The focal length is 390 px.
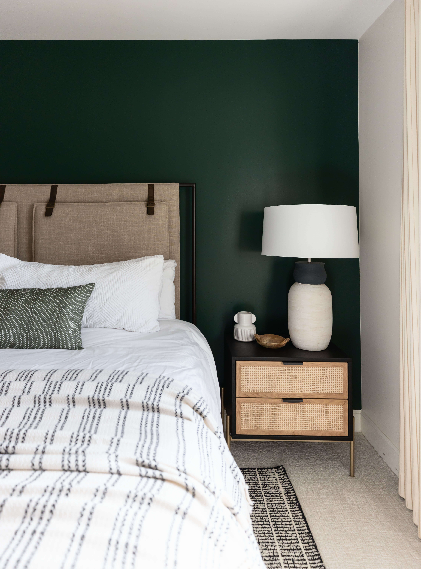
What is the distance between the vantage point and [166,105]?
8.86 ft

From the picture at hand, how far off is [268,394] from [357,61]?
2303 millimetres

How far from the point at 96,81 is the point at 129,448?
258 cm

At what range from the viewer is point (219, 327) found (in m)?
2.78

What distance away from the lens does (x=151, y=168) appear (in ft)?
8.95

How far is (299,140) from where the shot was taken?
8.89ft

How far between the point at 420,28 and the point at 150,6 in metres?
1.47

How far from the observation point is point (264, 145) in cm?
271

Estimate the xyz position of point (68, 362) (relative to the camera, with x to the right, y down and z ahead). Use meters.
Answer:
(-0.59, 0.32, 1.62)

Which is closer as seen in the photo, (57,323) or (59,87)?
(57,323)

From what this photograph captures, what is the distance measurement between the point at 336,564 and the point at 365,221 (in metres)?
1.95

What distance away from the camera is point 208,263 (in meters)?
2.76

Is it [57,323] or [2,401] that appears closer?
[2,401]

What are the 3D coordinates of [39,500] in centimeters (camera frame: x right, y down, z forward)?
(-32, 40, 73)

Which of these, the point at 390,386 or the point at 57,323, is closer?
the point at 57,323

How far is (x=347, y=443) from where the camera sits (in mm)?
2506

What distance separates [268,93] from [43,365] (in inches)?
88.7

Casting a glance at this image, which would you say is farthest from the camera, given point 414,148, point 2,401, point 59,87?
point 59,87

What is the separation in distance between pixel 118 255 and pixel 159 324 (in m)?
0.61

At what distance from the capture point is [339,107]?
270cm

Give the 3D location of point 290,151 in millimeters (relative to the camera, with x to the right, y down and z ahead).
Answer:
(556, -923, 2713)

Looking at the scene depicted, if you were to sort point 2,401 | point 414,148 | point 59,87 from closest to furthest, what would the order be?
point 2,401 < point 414,148 < point 59,87

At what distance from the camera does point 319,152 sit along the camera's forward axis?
2.71 m
